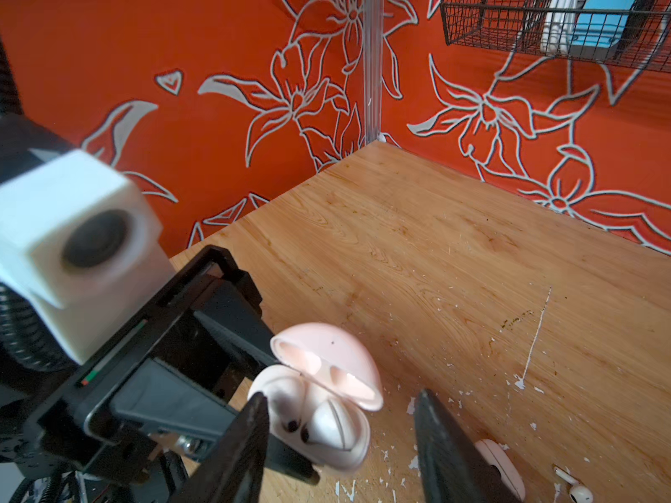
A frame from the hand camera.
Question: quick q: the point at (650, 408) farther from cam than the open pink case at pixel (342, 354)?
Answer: yep

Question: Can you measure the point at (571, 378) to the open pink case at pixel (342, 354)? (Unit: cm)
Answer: That's roughly 40.4 cm.

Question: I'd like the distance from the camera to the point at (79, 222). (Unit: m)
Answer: It's 0.079 m away.

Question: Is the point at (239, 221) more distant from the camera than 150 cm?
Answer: nope

